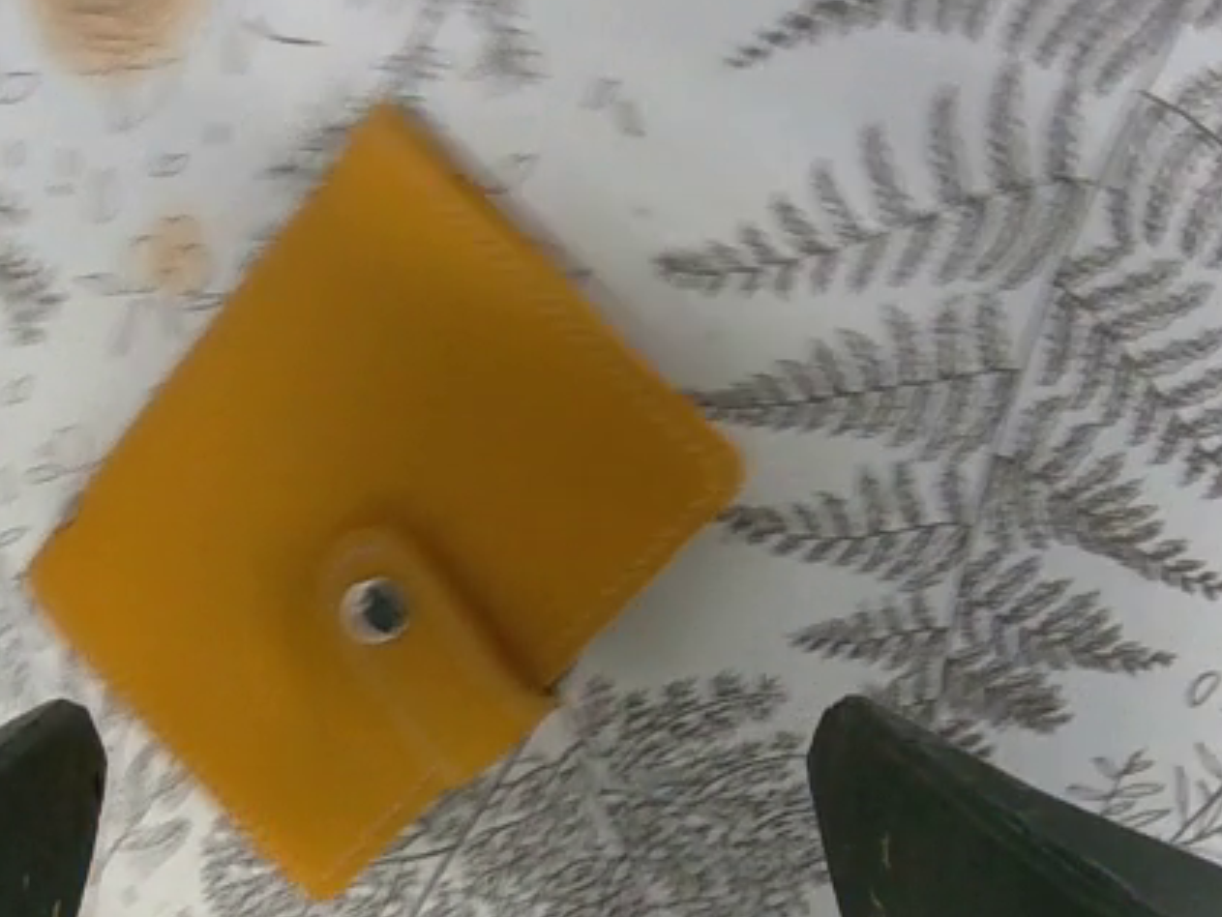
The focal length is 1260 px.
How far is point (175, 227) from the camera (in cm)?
21.3
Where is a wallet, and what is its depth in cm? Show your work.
Location: (402, 483)
Endpoints: (198, 341), (552, 705)
Apparent size = sqrt((552 - 198)**2 + (705 - 341)**2) = 508 px
Actual size ~ 7.8 cm
Depth = focal length * actual size / apparent size = 1260 * 7.8 / 508 = 19.3 cm
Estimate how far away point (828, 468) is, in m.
0.177
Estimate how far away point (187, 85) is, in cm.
20.8
